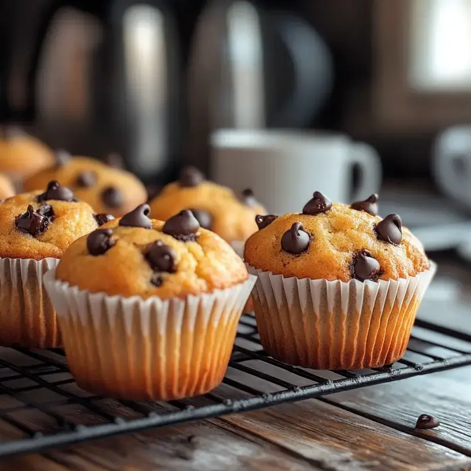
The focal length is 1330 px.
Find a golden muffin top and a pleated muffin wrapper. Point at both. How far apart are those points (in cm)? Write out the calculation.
Golden muffin top: at (152, 258), depth: about 47.6 cm
Pleated muffin wrapper: at (148, 340), depth: about 48.0 cm
Difference in the image plane: about 3.0 cm
Depth difference = 48.0 - 47.6 = 0.4 cm
Distance = sqrt(difference in the image plane^2 + depth difference^2) = sqrt(3.0^2 + 0.4^2) = 3.0 cm
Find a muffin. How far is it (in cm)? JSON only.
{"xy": [149, 307], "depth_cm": 47.4}
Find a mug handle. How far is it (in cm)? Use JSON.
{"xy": [367, 169], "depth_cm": 86.7}
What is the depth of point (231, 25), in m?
1.053
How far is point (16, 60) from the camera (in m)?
1.185
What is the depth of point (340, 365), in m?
0.538
